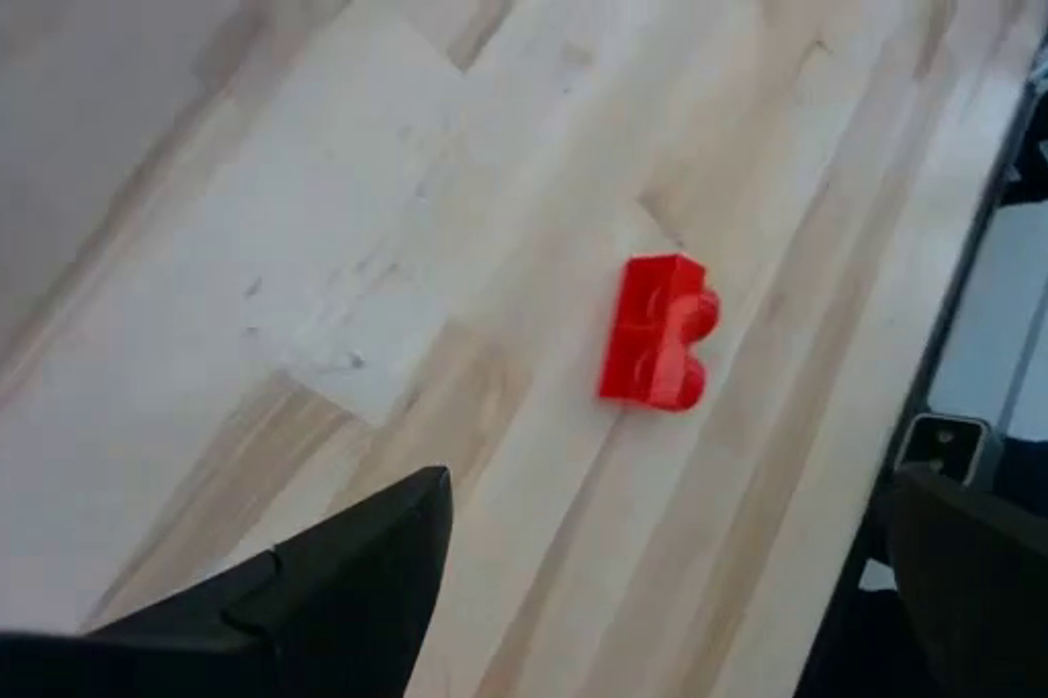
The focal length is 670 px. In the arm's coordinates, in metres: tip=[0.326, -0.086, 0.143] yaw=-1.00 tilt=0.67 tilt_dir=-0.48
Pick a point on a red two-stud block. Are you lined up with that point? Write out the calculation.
Red two-stud block: pixel (666, 318)
Going straight down, the gripper lands at: (389, 417)
Gap right in the picture ≈ 0.101 m
Gap up in the picture ≈ 0.036 m
Picture right, in the arm's axes = (cos(yaw), sin(yaw)) = (cos(-1.00), sin(-1.00)) = (0.540, -0.841)
Picture up, in the arm's axes = (-sin(yaw), cos(yaw)) = (0.841, 0.540)
Move = gap right * picture right + gap up * picture up = 0.101 * (0.540, -0.841) + 0.036 * (0.841, 0.540) = (0.085, -0.066) m
Target = tip + move = (0.326, -0.086) + (0.085, -0.066) = (0.411, -0.152) m
Distance to move = sqrt(0.085^2 + (-0.066)^2) = 0.108 m
Lined up (within 0.02 m)? 0.108 >= 0.02, so no
